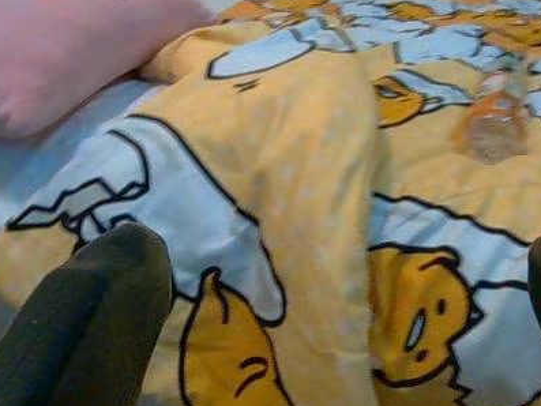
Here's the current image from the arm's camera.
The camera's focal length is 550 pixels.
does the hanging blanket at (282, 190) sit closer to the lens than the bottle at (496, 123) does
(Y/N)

Y

